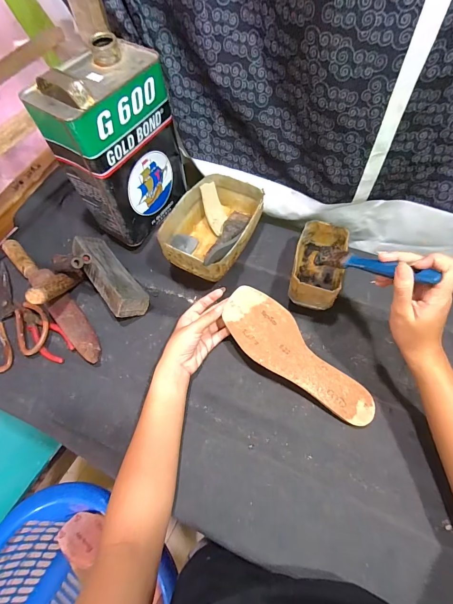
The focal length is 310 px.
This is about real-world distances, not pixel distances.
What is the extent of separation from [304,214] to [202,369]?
17.12 inches

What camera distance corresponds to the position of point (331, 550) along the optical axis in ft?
1.111

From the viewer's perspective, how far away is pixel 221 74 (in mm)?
568

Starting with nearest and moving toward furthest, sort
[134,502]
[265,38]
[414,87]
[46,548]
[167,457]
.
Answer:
1. [134,502]
2. [167,457]
3. [414,87]
4. [265,38]
5. [46,548]

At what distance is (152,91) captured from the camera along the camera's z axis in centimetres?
42.1

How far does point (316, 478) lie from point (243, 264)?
0.329 m

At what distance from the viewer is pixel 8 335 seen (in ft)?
1.587

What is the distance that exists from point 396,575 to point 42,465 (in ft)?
2.075

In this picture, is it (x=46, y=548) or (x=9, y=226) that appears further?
(x=46, y=548)

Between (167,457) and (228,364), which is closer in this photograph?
(167,457)

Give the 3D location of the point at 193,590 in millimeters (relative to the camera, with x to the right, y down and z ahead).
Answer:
(-37, 324, 347)

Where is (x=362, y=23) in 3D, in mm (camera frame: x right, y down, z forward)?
(178, -364, 403)

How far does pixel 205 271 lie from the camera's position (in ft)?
1.563

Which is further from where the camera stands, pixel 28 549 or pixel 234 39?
pixel 28 549

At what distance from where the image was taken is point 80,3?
53.5 cm

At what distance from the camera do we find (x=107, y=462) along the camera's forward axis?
39.1 cm

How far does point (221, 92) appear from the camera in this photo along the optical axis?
591 mm

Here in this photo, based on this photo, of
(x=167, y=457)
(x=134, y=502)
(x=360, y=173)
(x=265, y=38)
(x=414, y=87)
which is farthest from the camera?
(x=360, y=173)

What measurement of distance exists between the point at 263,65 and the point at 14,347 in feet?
2.040

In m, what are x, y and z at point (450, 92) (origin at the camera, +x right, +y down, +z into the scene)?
(0.330, -0.310, 0.456)

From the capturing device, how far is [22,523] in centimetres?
59.7

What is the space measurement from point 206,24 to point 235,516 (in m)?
0.735

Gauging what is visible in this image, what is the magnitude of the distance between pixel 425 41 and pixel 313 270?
32.6cm
